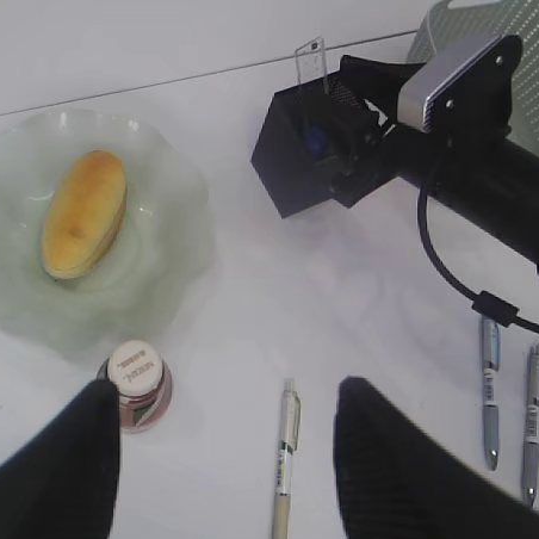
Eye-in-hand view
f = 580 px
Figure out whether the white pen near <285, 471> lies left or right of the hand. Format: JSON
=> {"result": "right"}
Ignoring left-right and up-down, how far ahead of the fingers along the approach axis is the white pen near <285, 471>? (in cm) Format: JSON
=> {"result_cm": 29.2}
